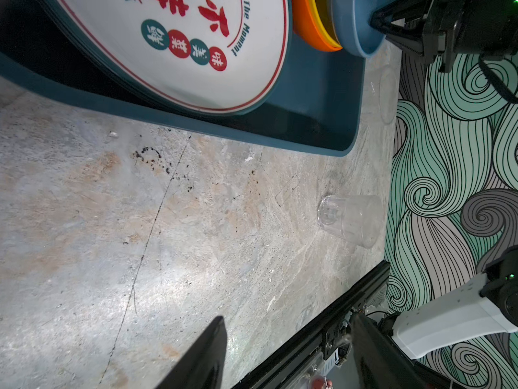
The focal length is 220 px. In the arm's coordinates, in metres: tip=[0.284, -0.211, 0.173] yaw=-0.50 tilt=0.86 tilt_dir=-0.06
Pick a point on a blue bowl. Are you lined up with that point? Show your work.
Blue bowl: pixel (353, 42)
Spot straight below the gripper: (159, 240)
Gap right in the image ≈ 0.169 m
Gap up in the image ≈ 0.188 m
Image right, in the arm's axes = (cos(yaw), sin(yaw)) = (cos(-0.50), sin(-0.50)) = (0.878, -0.479)
Image up, in the arm's axes = (-sin(yaw), cos(yaw)) = (0.479, 0.878)
Move = gap right × image right + gap up × image up = 0.169 × (0.878, -0.479) + 0.188 × (0.479, 0.878) = (0.238, 0.084) m
Goal = tip + move = (0.284, -0.211) + (0.238, 0.084) = (0.522, -0.127) m
Distance to move = √(0.238² + 0.084²) = 0.252 m
Lined up (within 0.02 m)? 0.252 ≥ 0.02, so no
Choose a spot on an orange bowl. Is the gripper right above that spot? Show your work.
Orange bowl: pixel (308, 26)
Spot straight below the gripper: (159, 240)
Gap right in the image ≈ 0.149 m
Gap up in the image ≈ 0.213 m
Image right, in the arm's axes = (cos(yaw), sin(yaw)) = (cos(-0.50), sin(-0.50)) = (0.878, -0.479)
Image up, in the arm's axes = (-sin(yaw), cos(yaw)) = (0.479, 0.878)
Move = gap right × image right + gap up × image up = 0.149 × (0.878, -0.479) + 0.213 × (0.479, 0.878) = (0.233, 0.116) m
Goal = tip + move = (0.284, -0.211) + (0.233, 0.116) = (0.517, -0.095) m
Distance to move = √(0.233² + 0.116²) = 0.260 m
Lined up (within 0.02 m)? 0.260 ≥ 0.02, so no
